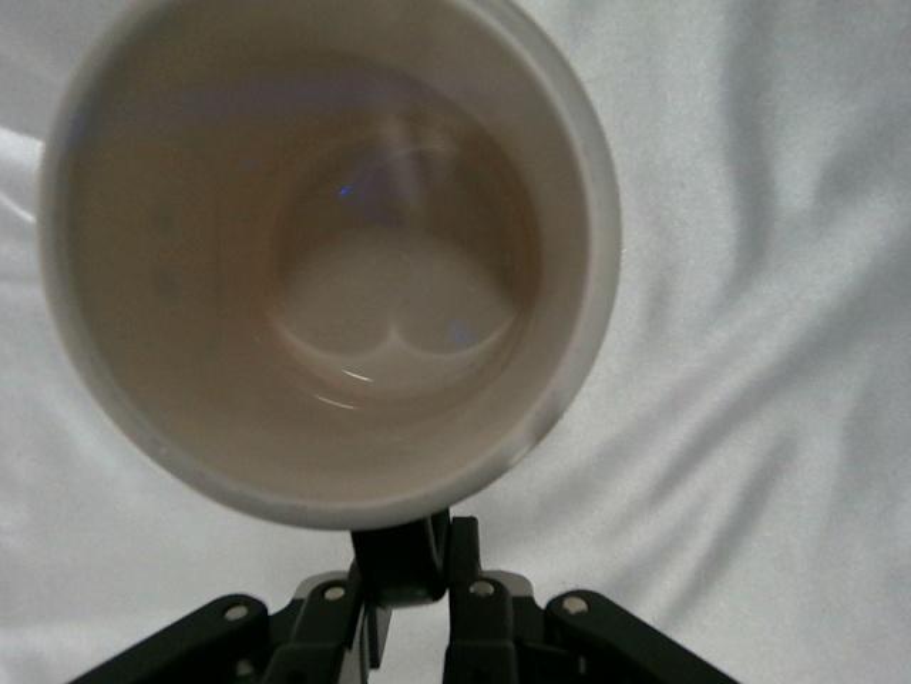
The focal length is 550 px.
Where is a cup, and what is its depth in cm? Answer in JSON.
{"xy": [330, 217], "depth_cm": 16.2}
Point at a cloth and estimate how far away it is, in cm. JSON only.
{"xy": [719, 485], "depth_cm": 18.9}
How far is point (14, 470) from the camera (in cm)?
20.1
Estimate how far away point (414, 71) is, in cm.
13.0
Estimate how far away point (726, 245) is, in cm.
17.7
